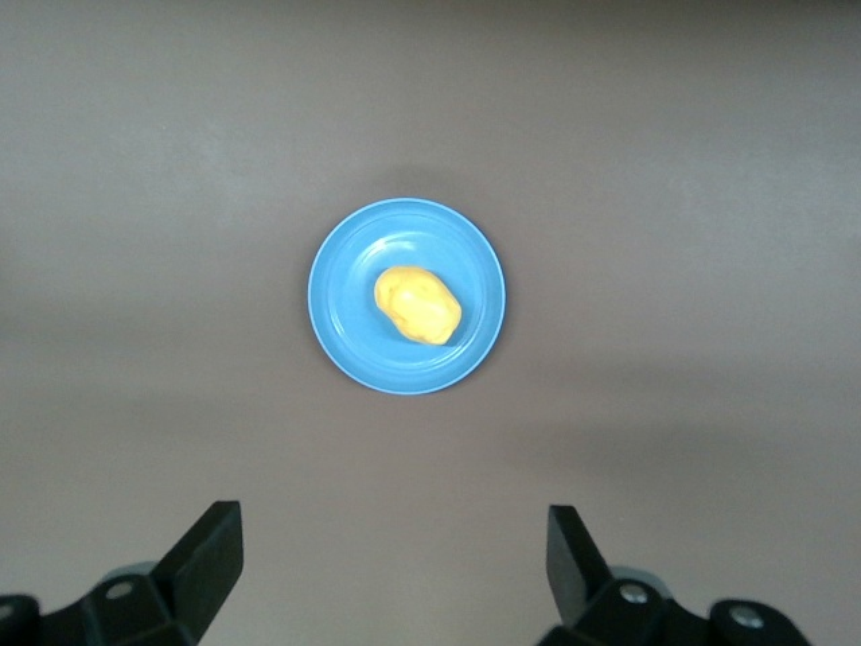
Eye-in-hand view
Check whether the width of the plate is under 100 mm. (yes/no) No
